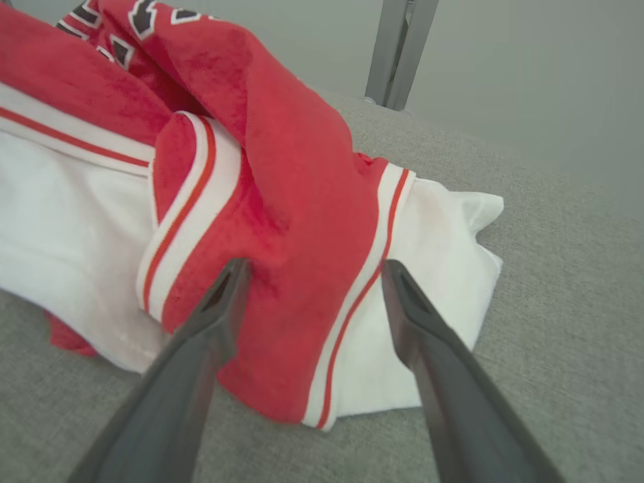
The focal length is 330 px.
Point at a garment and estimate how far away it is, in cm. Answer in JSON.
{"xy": [98, 193], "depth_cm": 12.9}
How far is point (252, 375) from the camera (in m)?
0.102
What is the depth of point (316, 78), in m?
0.618
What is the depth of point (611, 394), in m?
0.137
